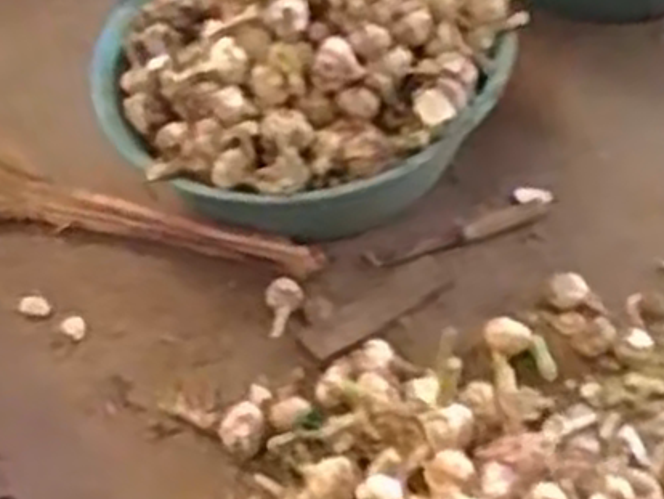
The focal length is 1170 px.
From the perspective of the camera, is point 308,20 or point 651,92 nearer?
point 308,20

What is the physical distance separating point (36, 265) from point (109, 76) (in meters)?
0.29

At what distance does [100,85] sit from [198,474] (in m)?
0.61

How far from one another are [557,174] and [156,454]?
693 mm

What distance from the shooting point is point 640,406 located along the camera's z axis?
56.37 inches

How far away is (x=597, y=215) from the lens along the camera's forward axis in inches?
64.42

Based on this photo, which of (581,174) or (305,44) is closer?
(305,44)

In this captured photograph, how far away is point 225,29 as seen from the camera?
1550mm

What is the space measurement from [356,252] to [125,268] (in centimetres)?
32.7

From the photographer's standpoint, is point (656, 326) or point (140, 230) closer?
point (656, 326)

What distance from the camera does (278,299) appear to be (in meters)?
1.53

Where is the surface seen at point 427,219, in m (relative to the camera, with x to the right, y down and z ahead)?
(0.133, -0.042, 1.640)

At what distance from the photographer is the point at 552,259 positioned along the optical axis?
1.60 metres

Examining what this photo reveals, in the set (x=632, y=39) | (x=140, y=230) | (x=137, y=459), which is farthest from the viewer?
(x=632, y=39)

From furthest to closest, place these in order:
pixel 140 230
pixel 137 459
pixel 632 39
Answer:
pixel 632 39
pixel 140 230
pixel 137 459

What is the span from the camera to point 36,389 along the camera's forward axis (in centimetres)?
153.8

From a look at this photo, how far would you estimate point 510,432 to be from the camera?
1.30 metres

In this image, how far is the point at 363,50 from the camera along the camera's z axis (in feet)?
4.90

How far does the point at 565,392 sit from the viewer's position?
57.48 inches

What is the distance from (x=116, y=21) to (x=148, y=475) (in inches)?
26.04

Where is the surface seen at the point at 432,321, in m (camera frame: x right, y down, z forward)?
(0.129, 0.093, 1.503)

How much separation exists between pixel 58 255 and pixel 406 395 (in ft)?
1.94

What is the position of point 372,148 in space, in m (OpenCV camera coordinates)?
(0.051, -0.126, 1.473)
